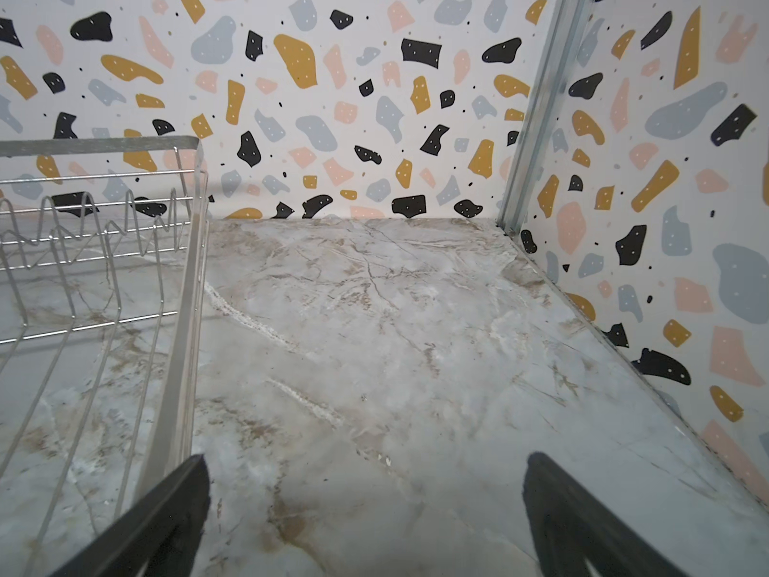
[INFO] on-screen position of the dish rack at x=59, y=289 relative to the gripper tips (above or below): above
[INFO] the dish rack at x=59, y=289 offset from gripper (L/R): 12 inches left
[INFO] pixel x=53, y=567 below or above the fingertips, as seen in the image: below
